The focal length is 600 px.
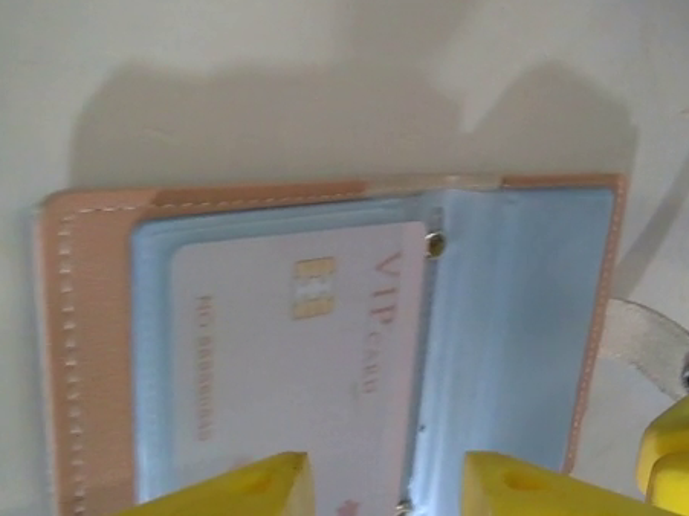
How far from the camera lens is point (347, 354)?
0.121 meters

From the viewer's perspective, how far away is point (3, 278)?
90 millimetres

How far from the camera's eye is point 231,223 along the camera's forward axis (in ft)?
0.339

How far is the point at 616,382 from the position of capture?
220 mm

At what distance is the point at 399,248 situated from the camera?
12.2 cm

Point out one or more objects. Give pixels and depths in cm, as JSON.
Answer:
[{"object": "white credit card", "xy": [286, 351], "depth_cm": 11.3}]

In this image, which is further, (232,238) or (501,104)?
(501,104)

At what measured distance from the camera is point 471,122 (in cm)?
13.9

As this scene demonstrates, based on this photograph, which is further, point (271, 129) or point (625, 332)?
point (625, 332)

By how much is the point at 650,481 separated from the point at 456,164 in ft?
0.254

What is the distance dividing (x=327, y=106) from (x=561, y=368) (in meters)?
0.110

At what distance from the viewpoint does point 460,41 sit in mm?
130

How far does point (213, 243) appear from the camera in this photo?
0.338ft

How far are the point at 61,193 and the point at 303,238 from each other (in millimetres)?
40

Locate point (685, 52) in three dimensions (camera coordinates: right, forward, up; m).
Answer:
(0.111, 0.189, 0.067)

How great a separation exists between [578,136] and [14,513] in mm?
156

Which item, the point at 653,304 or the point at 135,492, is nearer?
the point at 135,492

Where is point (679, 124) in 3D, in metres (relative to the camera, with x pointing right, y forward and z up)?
(0.114, 0.198, 0.046)
